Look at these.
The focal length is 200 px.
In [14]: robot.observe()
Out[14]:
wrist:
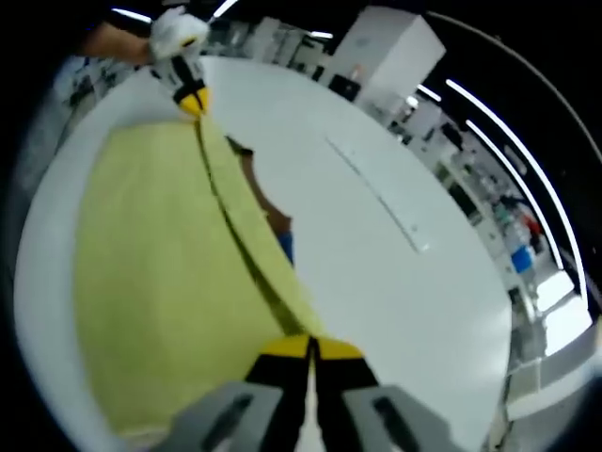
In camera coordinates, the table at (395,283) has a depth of 0.22 m.
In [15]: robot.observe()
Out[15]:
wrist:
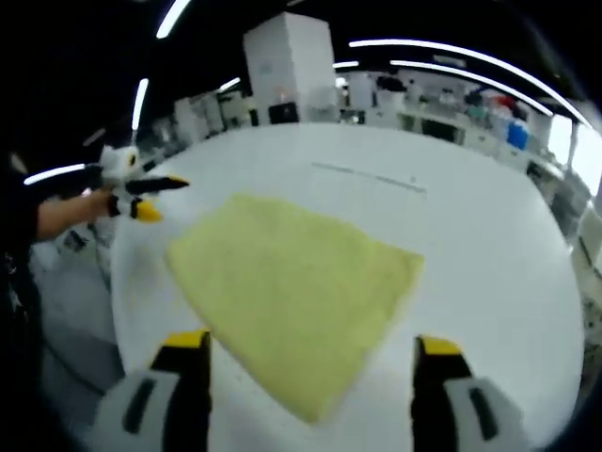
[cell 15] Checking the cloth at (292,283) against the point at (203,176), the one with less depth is the cloth at (292,283).
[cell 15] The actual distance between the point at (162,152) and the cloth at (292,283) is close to 6.07 m.
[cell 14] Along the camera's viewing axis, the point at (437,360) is 0.18 m out.
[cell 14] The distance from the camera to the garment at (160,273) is 0.11 m.
